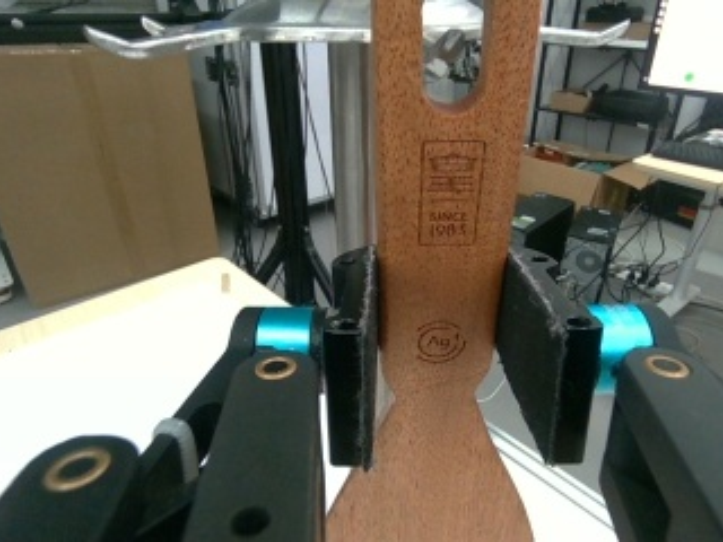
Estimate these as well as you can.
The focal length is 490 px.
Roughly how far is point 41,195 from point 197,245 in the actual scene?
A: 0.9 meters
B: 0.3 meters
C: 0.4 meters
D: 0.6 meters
D
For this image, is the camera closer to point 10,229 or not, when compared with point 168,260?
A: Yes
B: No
A
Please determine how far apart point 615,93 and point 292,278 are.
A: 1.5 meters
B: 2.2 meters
B
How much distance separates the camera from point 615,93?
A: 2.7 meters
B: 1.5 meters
A
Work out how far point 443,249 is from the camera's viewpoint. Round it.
0.1 meters
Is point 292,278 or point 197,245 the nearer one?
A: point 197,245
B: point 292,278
B
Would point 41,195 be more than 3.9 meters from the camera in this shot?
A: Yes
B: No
B
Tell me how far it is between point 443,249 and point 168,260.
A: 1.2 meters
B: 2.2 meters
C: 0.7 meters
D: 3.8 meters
B
